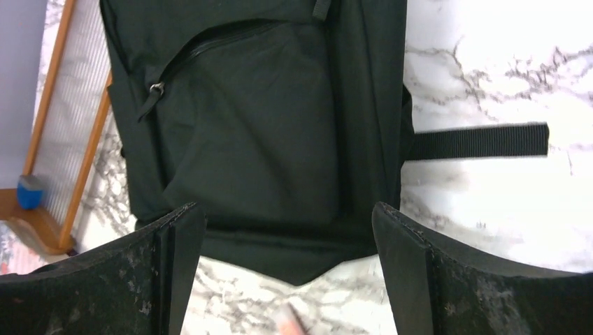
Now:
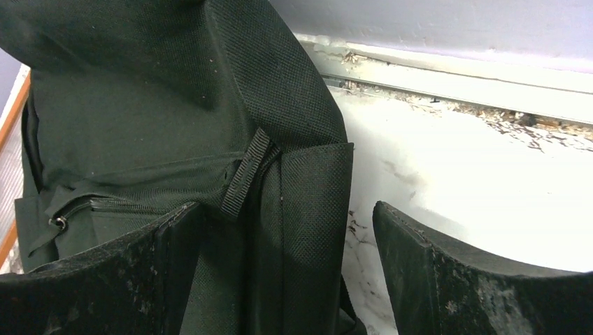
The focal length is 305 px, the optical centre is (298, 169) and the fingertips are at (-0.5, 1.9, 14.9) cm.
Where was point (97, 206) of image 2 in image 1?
[200, 51]
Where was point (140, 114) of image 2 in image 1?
out of view
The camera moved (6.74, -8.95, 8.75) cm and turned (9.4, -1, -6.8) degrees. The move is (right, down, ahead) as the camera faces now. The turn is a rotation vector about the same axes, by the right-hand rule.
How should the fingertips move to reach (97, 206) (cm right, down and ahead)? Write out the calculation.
Same point in image 1: (200, 51)
Lens distortion: small
Corrected for the turn = (200, 51) rotated by (-9.4, 1, 6.8) degrees = (222, 96)
Shift in x = 222 - 97 = 125 px
Pixels from centre = 222 - 298 = -76 px
Depth = (focal length * move right - pixels from centre * move ahead) / shift = (305 * 6.74 - (-76) * 8.75) / 125 = (2055.7 - (-665)) / 125 = 2720.7 / 125 = 21.8 cm
Right of the camera = (x - centre x) * depth / focal length = (97 - 298) * 21.8 / 305 = -14.4 cm
Down from the camera = (y - centre y) * depth / focal length = (206 - 169) * 21.8 / 305 = 2.6 cm
Offset = (right, down, depth) - fingertips = (-14.4, 2.6, 21.8) - (-0.5, 1.9, 14.9) = (-13.9, 0.7, 6.9) cm
If I closed now, would that point be between the fingertips? no
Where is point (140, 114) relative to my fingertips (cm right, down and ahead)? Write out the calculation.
Same point in image 1: out of view, so can't triangulate
Depth ~ 21.1 cm
Right of the camera ~ -11.1 cm
Down from the camera ~ -3.9 cm
Offset = (right, down, depth) - fingertips = (-11.1, -3.9, 21.1) - (-0.5, 1.9, 14.9) = (-10.6, -5.8, 6.2) cm
If I closed now, would that point be between the fingertips? no
